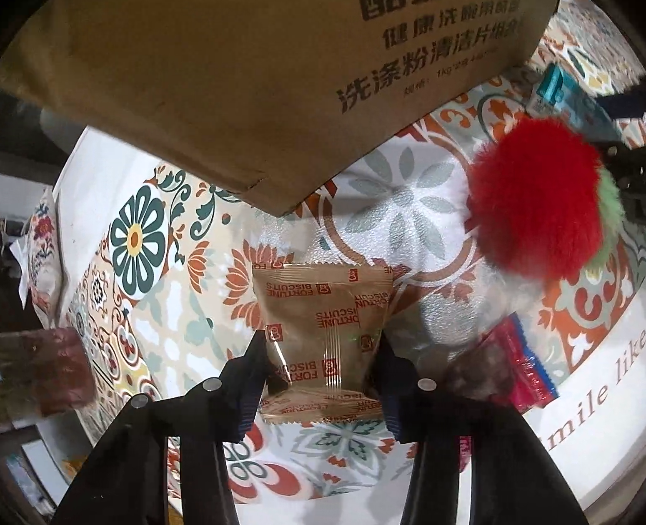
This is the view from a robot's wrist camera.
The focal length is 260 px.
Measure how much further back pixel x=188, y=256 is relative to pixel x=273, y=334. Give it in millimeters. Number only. 65
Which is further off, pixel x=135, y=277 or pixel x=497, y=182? pixel x=135, y=277
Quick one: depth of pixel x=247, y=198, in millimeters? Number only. 99
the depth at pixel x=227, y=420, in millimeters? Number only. 65
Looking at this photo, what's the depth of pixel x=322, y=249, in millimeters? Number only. 134
